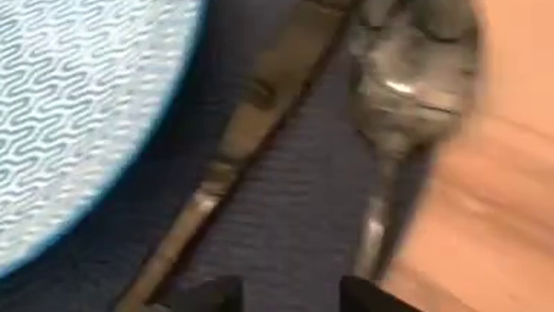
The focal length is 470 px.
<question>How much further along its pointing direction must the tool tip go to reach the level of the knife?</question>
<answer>roughly 7.3 centimeters</answer>
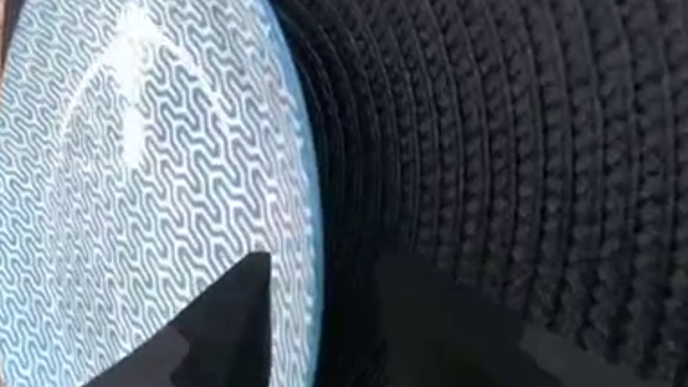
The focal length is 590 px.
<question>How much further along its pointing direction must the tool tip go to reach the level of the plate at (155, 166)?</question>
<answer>roughly 8.4 centimeters</answer>
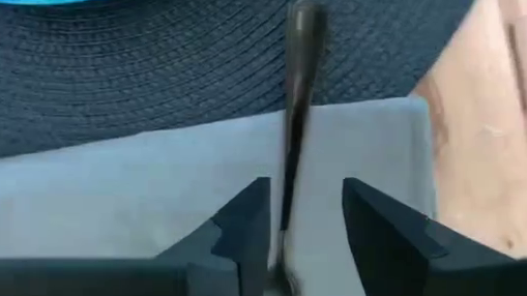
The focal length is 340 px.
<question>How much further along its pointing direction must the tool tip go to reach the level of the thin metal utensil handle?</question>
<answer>roughly 5.0 centimeters</answer>
